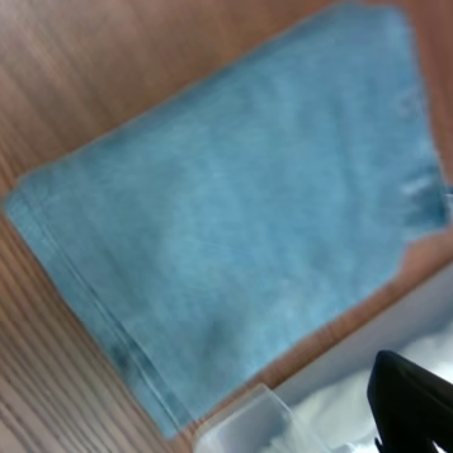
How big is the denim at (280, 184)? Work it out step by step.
Actual size: about 21.7 cm
Opposite edges: (80, 318), (423, 90)
Apparent size = sqrt((423 - 80)^2 + (318 - 90)^2) = 412 px
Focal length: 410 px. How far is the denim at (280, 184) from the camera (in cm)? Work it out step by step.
Depth = focal length * actual size / apparent size = 410 * 21.7 / 412 = 21.6 cm
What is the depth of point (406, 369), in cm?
8.2
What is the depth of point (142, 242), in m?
0.202
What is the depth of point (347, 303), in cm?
26.1
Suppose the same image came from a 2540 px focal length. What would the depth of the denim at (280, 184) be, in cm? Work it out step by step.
Depth = focal length * actual size / apparent size = 2540 * 21.7 / 412 = 133.8 cm
